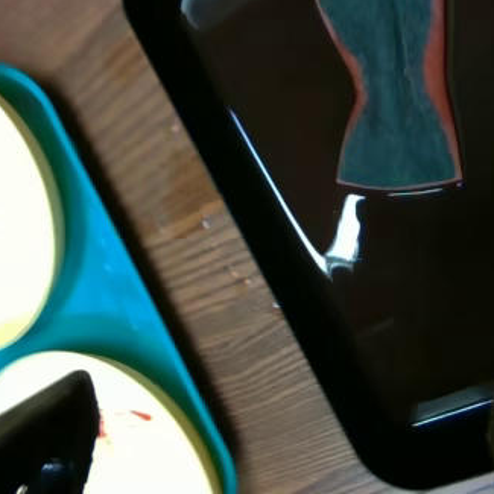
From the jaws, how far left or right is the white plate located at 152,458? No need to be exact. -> 8 centimeters left.
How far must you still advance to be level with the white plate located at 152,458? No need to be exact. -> Roughly 13 centimeters.
